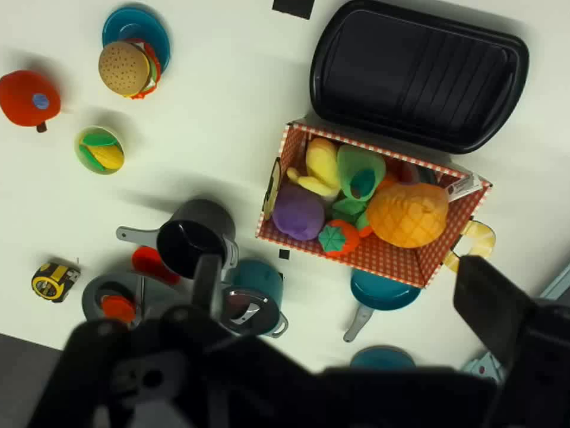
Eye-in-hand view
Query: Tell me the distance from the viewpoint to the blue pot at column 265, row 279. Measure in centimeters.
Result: 72.9 centimeters
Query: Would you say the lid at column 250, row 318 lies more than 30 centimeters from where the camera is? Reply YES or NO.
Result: YES
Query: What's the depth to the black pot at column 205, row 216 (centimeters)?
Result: 65.9 centimeters
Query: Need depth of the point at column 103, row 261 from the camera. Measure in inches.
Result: 32.1 inches
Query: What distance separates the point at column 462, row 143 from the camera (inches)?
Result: 23.5 inches
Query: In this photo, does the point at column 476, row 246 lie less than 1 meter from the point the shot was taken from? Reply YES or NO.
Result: YES
